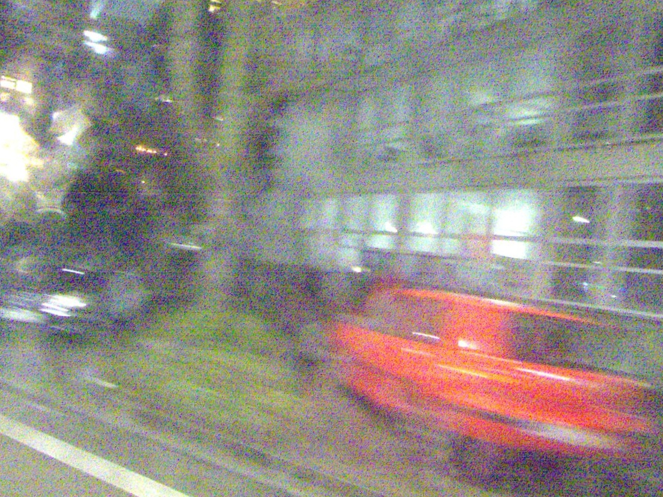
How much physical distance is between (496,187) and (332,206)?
11.2 m

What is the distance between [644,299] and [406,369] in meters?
9.60

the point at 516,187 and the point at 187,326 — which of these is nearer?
the point at 187,326

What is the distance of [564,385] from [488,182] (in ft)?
41.8

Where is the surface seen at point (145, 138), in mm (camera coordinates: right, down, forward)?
(-4318, -2457, 13757)

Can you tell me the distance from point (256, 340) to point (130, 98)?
33.8 ft

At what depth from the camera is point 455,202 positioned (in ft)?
59.0

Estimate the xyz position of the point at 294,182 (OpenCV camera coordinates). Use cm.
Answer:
(-160, -276, 2570)

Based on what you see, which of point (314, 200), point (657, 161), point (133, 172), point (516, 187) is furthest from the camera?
point (314, 200)

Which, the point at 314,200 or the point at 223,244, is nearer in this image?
the point at 223,244

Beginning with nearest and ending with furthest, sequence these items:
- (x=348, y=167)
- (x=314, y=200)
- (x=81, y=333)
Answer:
(x=81, y=333) → (x=348, y=167) → (x=314, y=200)

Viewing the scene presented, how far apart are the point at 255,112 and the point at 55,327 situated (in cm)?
386

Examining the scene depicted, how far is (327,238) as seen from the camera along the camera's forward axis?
26748mm

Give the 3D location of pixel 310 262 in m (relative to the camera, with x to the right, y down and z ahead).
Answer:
(-0.88, 0.56, 24.47)

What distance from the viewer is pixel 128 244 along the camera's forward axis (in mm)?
17170

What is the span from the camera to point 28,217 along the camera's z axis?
59.8 feet

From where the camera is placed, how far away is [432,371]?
4998mm

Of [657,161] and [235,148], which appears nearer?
[235,148]

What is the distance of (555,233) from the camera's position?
48.7 ft

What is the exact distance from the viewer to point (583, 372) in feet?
15.3

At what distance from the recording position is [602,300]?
13.6 meters

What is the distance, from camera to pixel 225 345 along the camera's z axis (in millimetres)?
7649

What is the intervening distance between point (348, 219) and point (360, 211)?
0.65 metres
